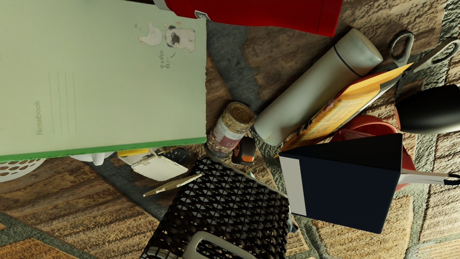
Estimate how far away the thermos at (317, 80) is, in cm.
54.5
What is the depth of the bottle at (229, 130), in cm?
60.2
